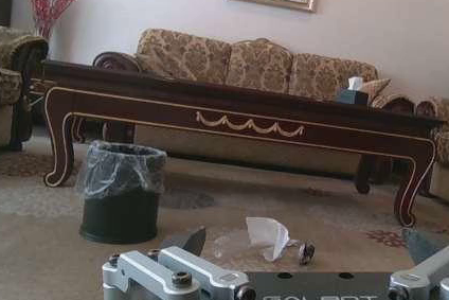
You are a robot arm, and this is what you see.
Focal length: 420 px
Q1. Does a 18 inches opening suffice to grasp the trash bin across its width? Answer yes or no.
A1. yes

